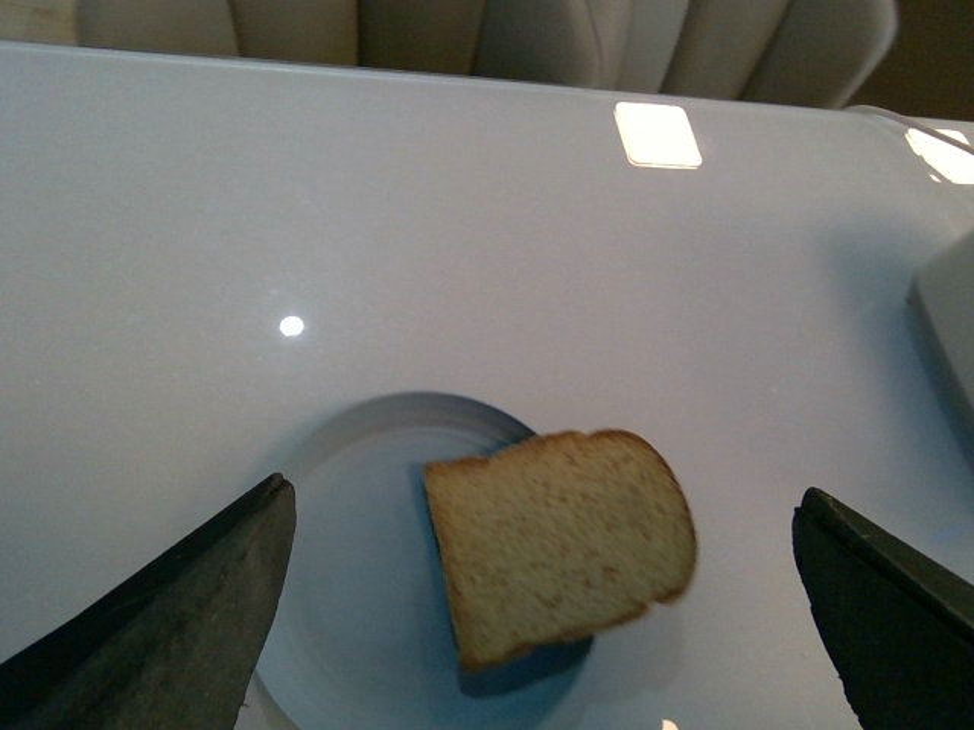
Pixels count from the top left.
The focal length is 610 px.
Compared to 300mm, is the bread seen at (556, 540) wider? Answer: Nope
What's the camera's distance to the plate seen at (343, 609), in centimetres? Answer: About 32.3cm
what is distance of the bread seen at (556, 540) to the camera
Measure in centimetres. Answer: About 32.5cm
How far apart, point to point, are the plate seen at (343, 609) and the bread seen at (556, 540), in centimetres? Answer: About 12.0cm
